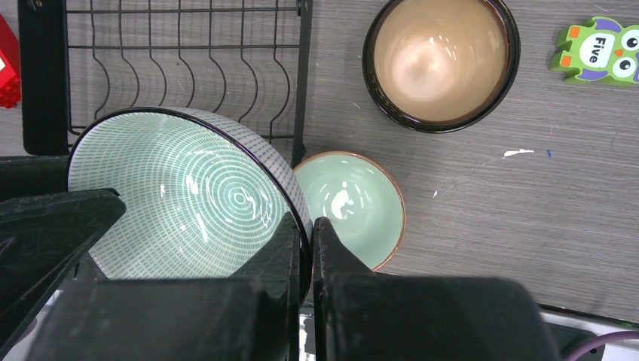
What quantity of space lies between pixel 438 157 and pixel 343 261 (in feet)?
0.905

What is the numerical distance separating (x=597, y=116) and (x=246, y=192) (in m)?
0.341

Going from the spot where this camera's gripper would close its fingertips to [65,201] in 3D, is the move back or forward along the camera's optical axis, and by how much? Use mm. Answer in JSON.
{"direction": "back", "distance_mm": 29}

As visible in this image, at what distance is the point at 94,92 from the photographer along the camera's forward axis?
0.393m

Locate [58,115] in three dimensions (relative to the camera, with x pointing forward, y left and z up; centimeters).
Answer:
(36.3, 29.0, 7.8)

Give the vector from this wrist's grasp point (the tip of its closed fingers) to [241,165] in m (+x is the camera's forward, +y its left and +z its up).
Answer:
(0.010, 0.033, 0.027)

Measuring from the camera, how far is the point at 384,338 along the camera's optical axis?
0.100ft

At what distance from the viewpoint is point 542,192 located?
1.059ft

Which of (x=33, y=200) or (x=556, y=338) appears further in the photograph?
(x=556, y=338)

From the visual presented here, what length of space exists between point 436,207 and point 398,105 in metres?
0.130

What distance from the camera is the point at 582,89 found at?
306mm

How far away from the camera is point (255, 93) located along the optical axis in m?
0.335

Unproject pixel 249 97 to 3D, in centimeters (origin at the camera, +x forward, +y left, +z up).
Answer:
(36.1, 7.3, 9.7)

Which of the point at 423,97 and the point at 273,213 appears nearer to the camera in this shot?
the point at 273,213

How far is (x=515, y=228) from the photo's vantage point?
33.1 centimetres

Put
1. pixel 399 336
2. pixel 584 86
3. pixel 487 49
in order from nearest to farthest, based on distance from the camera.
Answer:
pixel 399 336, pixel 487 49, pixel 584 86

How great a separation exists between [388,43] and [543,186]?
0.211 metres

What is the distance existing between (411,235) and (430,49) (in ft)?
0.613

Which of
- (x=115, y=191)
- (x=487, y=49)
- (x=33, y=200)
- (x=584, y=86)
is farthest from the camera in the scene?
(x=584, y=86)

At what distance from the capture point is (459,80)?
295 mm

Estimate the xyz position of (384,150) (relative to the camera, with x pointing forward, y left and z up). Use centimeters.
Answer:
(34.4, -7.3, 3.7)

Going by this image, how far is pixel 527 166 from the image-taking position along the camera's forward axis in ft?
1.057

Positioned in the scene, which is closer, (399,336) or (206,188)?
(399,336)

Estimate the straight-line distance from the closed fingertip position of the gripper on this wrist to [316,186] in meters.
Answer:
0.176

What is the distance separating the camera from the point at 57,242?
12.4 cm

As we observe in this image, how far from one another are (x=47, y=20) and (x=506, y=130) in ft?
1.602

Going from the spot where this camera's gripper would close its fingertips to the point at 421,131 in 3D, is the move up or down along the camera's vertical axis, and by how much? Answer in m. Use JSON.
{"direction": "up", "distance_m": 0.063}
